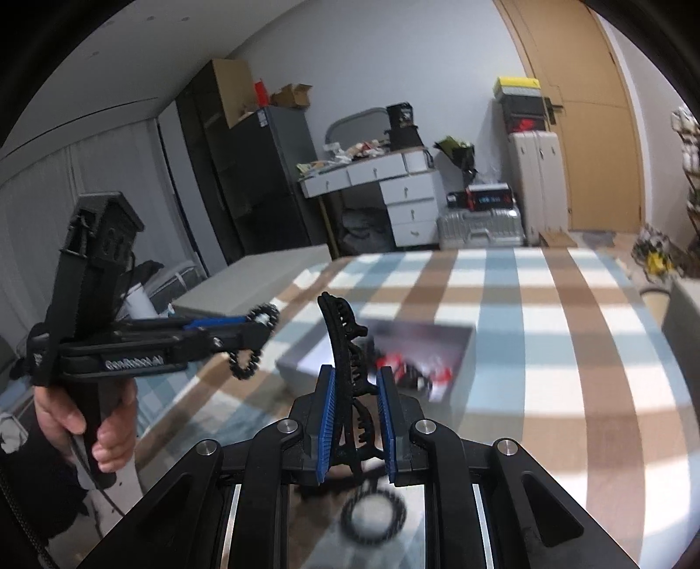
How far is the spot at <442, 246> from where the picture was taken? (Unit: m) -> Around 1.435 meters
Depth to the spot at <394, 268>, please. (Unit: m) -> Around 0.582 meters
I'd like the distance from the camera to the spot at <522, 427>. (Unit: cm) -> Around 18.7 centimeters
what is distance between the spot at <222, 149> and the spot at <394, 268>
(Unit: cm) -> Around 240.7 centimeters
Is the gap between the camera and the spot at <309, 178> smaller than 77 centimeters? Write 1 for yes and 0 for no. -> 0
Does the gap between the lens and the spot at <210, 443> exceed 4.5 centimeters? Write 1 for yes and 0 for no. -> 1
